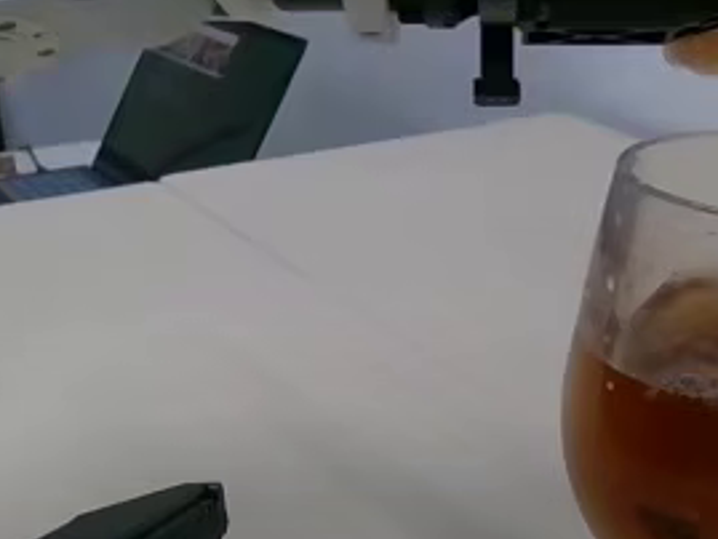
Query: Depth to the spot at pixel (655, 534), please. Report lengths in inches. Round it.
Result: 8
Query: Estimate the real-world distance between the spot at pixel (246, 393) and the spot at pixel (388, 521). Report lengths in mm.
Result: 125
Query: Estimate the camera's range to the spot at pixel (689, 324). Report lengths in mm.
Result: 197
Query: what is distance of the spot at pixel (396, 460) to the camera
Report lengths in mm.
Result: 433
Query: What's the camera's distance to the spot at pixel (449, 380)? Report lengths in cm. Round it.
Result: 50
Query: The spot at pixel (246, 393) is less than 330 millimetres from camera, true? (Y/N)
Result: N.
